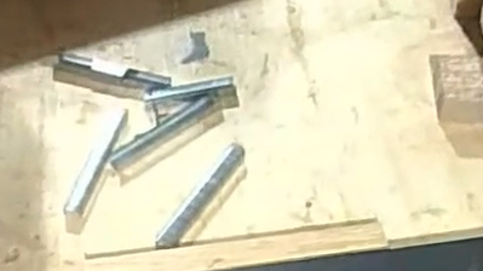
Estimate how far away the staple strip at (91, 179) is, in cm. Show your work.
Endpoints: (121, 109), (68, 232)
Actual size ~ 8.9 cm
Apparent size = sqrt((121 - 68)**2 + (232 - 109)**2) = 134 px
Focal length ~ 800 px
Depth = focal length * actual size / apparent size = 800 * 8.9 / 134 = 53.1 cm
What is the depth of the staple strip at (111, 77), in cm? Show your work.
Endpoints: (53, 61), (164, 89)
Actual size ~ 8.3 cm
Apparent size = sqrt((164 - 53)**2 + (89 - 61)**2) = 114 px
Depth = focal length * actual size / apparent size = 800 * 8.3 / 114 = 58.2 cm
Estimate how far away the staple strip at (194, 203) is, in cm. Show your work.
Endpoints: (244, 149), (161, 249)
Actual size ~ 8.5 cm
Apparent size = sqrt((244 - 161)**2 + (249 - 149)**2) = 130 px
Depth = focal length * actual size / apparent size = 800 * 8.5 / 130 = 52.3 cm
